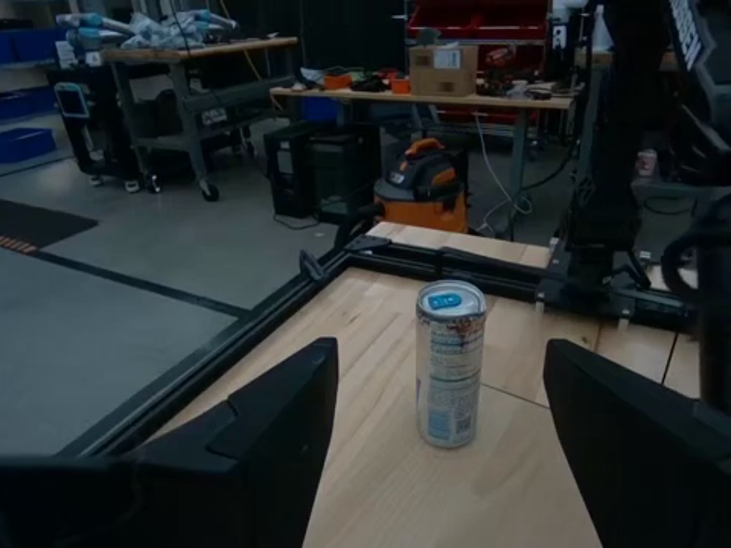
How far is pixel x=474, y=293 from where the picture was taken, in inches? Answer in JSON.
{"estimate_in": 14.4}
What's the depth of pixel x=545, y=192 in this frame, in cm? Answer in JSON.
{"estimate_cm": 322.6}
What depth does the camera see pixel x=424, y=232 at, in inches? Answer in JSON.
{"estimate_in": 35.8}
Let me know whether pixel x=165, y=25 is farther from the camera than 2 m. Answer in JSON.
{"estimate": true}
